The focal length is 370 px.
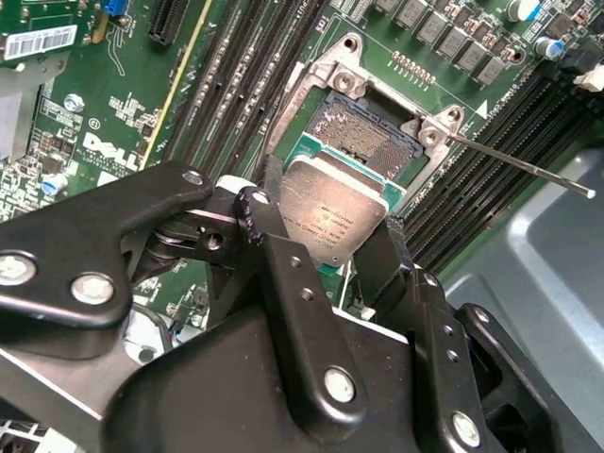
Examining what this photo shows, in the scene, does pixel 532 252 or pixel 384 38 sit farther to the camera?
pixel 532 252

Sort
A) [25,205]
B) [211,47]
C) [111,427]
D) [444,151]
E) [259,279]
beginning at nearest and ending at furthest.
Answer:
[111,427] → [259,279] → [211,47] → [444,151] → [25,205]

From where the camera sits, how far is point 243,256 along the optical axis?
9.7 cm

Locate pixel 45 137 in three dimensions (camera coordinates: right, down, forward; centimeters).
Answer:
(-11.9, -4.1, 17.3)

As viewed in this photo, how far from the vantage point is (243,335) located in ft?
0.230

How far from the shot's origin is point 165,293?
0.740 ft

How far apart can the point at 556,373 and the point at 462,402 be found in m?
0.097

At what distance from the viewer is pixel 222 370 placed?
6.2cm

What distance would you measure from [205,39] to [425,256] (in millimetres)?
152

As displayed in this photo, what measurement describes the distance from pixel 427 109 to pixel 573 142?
70 millimetres

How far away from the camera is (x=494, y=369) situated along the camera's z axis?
10.1 cm

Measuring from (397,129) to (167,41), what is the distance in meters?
0.102

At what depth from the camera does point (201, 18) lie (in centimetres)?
11.8

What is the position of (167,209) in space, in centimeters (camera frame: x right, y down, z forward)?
(-3.3, -0.4, 9.1)

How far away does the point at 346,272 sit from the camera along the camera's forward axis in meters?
0.212

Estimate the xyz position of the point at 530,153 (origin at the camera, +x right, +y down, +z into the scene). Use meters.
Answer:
(0.107, -0.033, 0.173)

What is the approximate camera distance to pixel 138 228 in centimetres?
8.2

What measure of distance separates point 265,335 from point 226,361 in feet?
0.036

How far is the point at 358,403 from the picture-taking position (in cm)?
6.1

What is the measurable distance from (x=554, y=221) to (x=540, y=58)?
75 millimetres

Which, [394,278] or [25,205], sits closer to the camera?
[394,278]

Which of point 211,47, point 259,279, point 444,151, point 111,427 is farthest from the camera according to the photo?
point 444,151

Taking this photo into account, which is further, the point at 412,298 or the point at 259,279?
the point at 412,298
